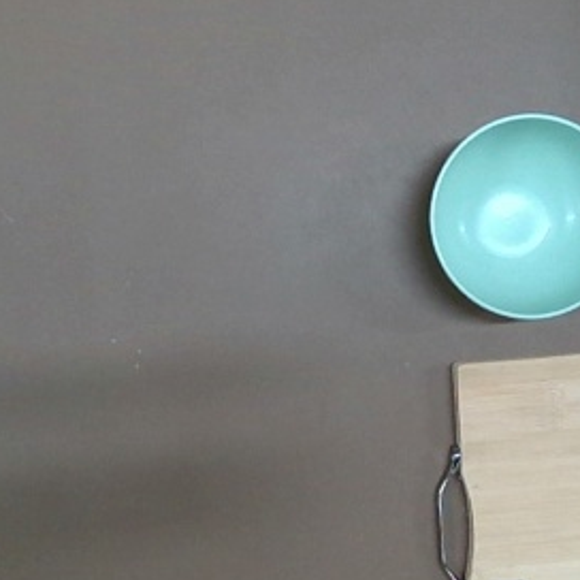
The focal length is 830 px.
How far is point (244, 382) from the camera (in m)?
0.589
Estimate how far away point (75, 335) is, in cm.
58.5
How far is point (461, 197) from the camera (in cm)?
56.7
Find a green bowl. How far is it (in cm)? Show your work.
Pixel: (532, 207)
Opposite edges: (485, 308), (577, 125)
Size in pixels = sqrt((577 - 485)**2 + (308 - 125)**2) = 205 px
True size ~ 13.4 cm
Distance from the camera = focal length * true size / size in pixels = 830 * 13.4 / 205 = 54.3 cm
